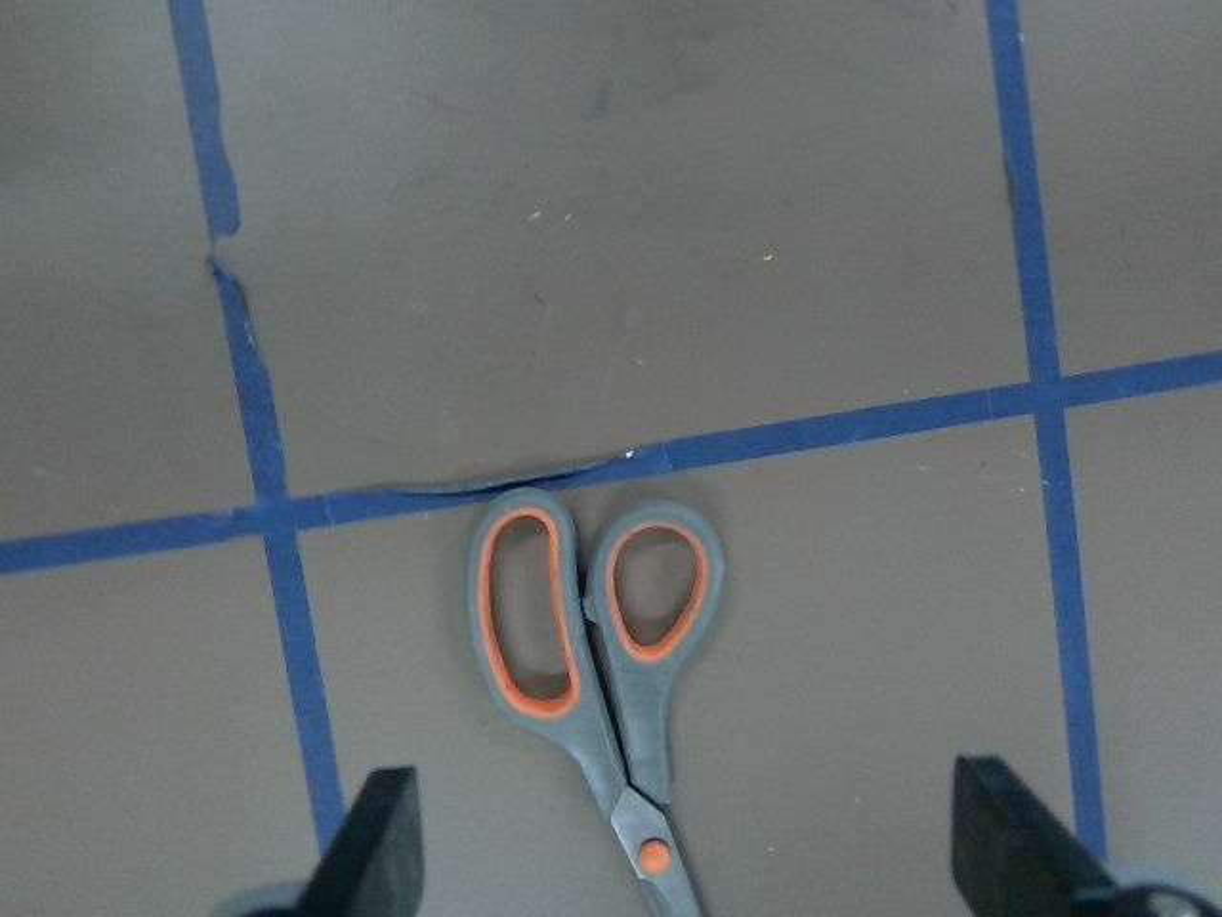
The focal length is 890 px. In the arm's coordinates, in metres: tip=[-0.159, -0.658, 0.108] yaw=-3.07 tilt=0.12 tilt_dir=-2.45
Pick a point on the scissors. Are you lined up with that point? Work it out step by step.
Scissors: at (621, 688)
Where the gripper would land: (624, 642)
Error right in the image ≈ -0.002 m
Error up in the image ≈ -0.014 m
Image right, in the arm's axes = (cos(yaw), sin(yaw)) = (cos(-3.07), sin(-3.07)) = (-0.997, -0.072)
Image up, in the arm's axes = (-sin(yaw), cos(yaw)) = (0.072, -0.997)
Move = error right × image right + error up × image up = -0.002 × (-0.997, -0.072) + (-0.014) × (0.072, -0.997) = (0.001, 0.014) m
Goal = tip + move = (-0.159, -0.658) + (0.001, 0.014) = (-0.158, -0.644) m
Distance to move = √(0.001² + 0.014²) = 0.014 m
Lined up (within 0.02 m)? 0.014 < 0.02, so yes
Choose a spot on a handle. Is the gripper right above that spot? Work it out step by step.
Handle: at (575, 721)
Where the gripper would land: (624, 642)
Error right in the image ≈ -0.016 m
Error up in the image ≈ -0.024 m
Image right, in the arm's axes = (cos(yaw), sin(yaw)) = (cos(-3.07), sin(-3.07)) = (-0.997, -0.072)
Image up, in the arm's axes = (-sin(yaw), cos(yaw)) = (0.072, -0.997)
Move = error right × image right + error up × image up = -0.016 × (-0.997, -0.072) + (-0.024) × (0.072, -0.997) = (0.014, 0.025) m
Goal = tip + move = (-0.159, -0.658) + (0.014, 0.025) = (-0.145, -0.633) m
Distance to move = √(0.014² + 0.025²) = 0.029 m
Lined up (within 0.02 m)? 0.029 ≥ 0.02, so no
